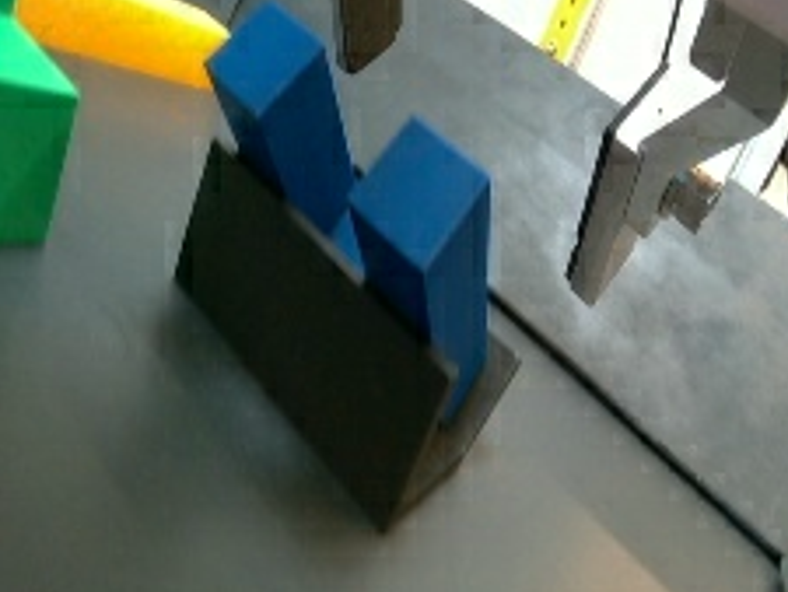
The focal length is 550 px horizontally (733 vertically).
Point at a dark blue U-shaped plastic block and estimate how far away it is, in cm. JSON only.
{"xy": [422, 215], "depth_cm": 15.3}
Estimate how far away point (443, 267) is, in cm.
15.6
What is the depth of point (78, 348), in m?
0.170
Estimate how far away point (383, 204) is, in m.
0.156
